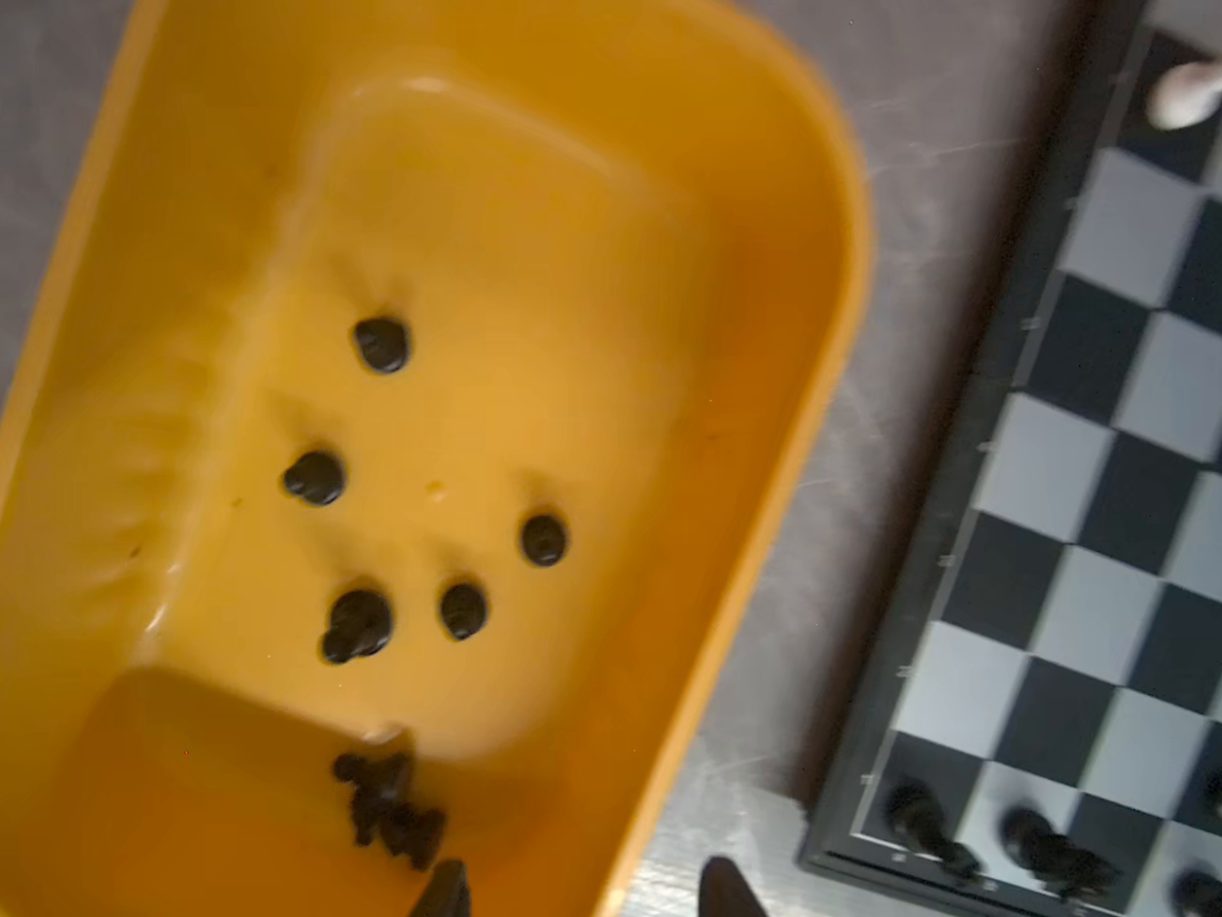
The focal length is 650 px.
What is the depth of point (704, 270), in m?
0.209
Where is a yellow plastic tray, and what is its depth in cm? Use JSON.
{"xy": [510, 148], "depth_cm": 20.2}
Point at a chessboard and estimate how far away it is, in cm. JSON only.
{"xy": [1191, 751], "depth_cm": 22.4}
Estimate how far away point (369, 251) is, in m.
0.201
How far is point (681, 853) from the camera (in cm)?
23.3
